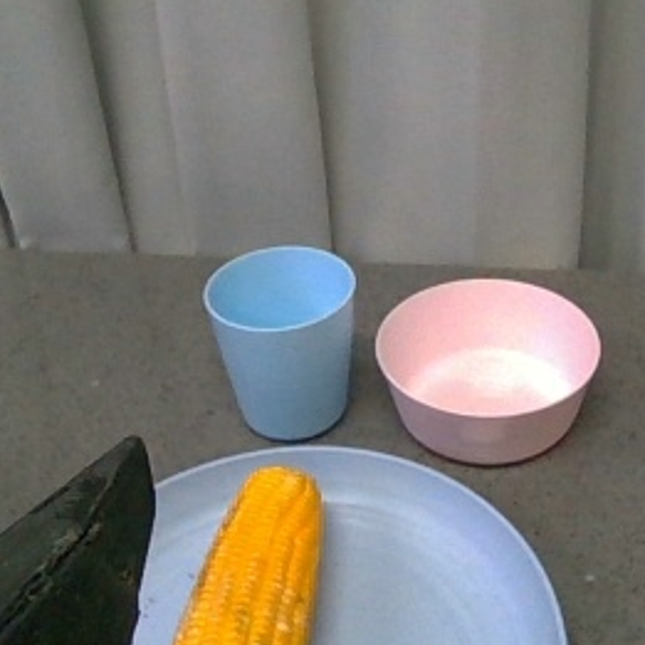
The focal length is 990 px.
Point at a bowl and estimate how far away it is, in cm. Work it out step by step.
Location: (485, 359)
Endpoints: (384, 371), (594, 371)
Size in the image = 594 - 384 = 210 px
Actual size: about 11.4 cm
Depth = focal length * actual size / size in the image = 990 * 11.4 / 210 = 53.7 cm
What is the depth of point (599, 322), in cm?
62.3
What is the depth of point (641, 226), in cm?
68.1
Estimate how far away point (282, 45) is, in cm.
60.2
